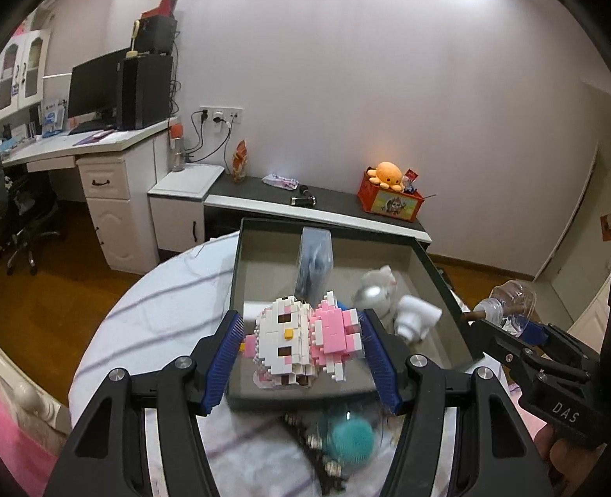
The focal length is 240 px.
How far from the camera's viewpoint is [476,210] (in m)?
1.476

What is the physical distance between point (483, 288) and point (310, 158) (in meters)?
1.766

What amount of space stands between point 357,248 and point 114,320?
347 millimetres

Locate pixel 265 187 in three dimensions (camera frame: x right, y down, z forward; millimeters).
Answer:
(-205, -314, 1209)

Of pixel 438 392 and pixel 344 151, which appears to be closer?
pixel 438 392

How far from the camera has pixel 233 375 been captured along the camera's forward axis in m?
0.200

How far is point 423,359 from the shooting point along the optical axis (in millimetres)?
73

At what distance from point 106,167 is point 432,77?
1651 mm

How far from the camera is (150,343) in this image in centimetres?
19.6

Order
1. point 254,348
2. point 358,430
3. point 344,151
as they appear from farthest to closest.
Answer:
1. point 344,151
2. point 358,430
3. point 254,348

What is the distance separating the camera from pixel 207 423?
0.508ft

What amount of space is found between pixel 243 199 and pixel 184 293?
875 millimetres

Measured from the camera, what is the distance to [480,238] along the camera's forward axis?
5.374 ft

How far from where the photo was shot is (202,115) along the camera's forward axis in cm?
106.1

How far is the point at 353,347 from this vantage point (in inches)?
3.65

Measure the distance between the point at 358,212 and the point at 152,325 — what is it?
1.124 meters

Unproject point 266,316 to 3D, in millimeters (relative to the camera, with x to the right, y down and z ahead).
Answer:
(-18, 31, 107)

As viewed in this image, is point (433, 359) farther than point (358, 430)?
Yes

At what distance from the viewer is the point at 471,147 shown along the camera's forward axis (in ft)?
3.895

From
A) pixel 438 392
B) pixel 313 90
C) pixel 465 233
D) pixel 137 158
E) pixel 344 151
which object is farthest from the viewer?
pixel 465 233

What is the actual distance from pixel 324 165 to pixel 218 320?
1.200 m

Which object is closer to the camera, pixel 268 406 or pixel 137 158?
pixel 268 406

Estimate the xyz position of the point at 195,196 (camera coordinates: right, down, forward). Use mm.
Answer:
(-485, -234, 970)
